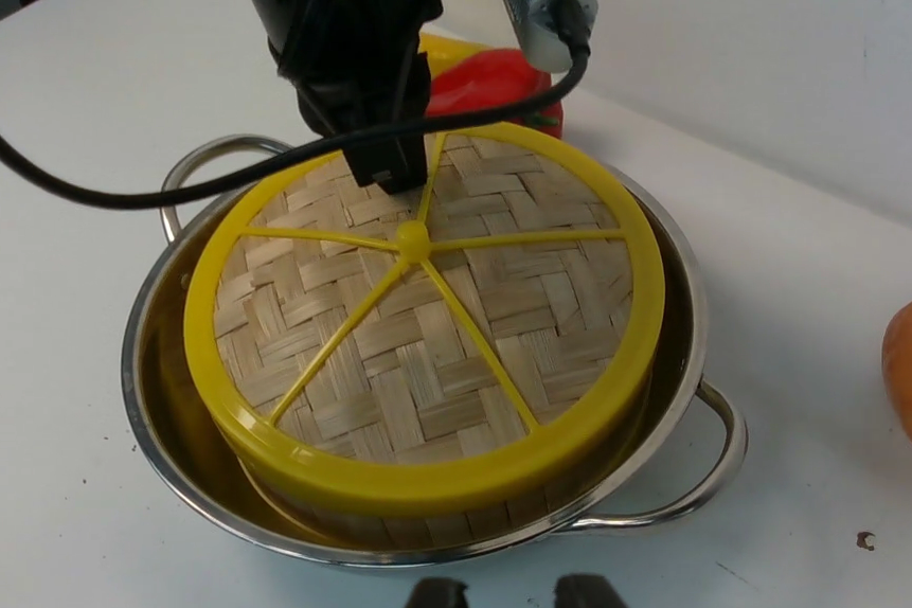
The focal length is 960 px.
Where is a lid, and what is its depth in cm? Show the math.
Position in the image: (421, 326)
Edge pixels: (192, 374), (662, 280)
Apparent size = √((662 - 192)² + (374 - 280)²) = 479 px
Physical size ≈ 21.9 cm
Distance from the camera = focal length × physical size / apparent size = 960 × 21.9 / 479 = 43.9 cm
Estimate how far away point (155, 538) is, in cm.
49.2
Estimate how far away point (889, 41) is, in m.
0.522
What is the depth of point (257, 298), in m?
0.455
